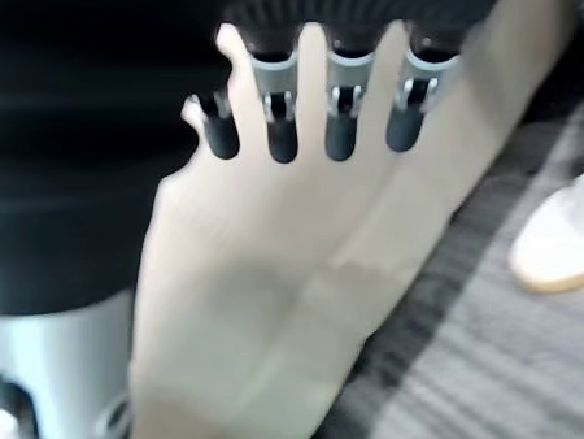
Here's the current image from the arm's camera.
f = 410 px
Measured from the camera, point (379, 414) is 0.59 meters away.
Between point (13, 277) and point (275, 61), the one that comes first in depth is point (13, 277).
The range from the camera to point (393, 11) is 0.08 meters.
The range from the camera to point (269, 29) is 0.08 meters.
The depth at point (415, 407) is 0.57 meters.
Taking depth into account, point (269, 29) and point (393, 11) are 0.02 meters apart.
The distance between the camera and point (547, 174) comes out to 0.58 meters.
Between point (13, 277) and point (275, 61), the distance is 0.10 meters.
